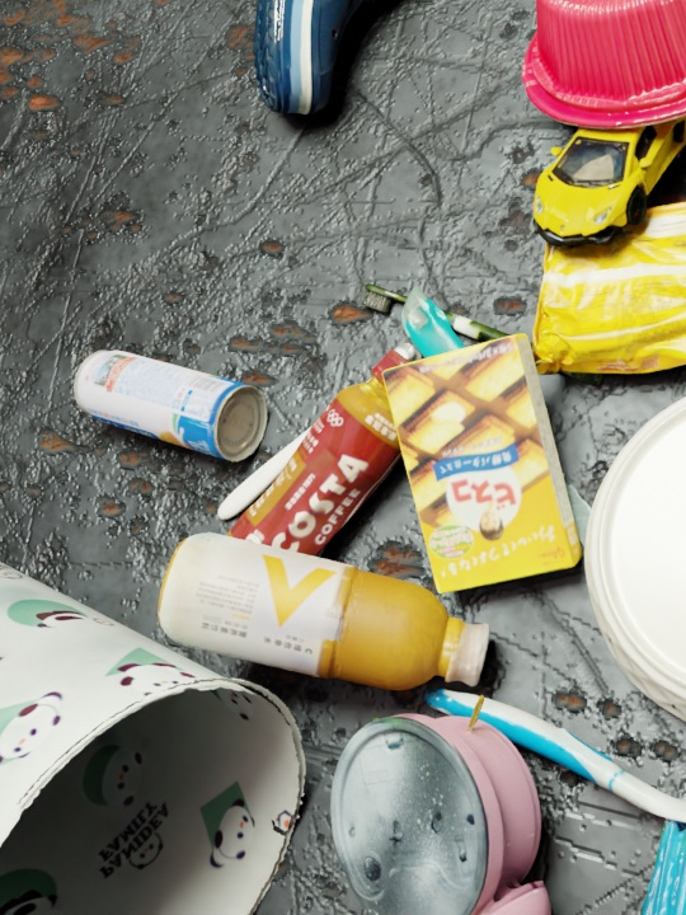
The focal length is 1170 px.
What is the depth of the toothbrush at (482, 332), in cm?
75.4
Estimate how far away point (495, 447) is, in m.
0.674
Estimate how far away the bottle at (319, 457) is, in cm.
74.3
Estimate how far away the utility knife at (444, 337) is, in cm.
72.7
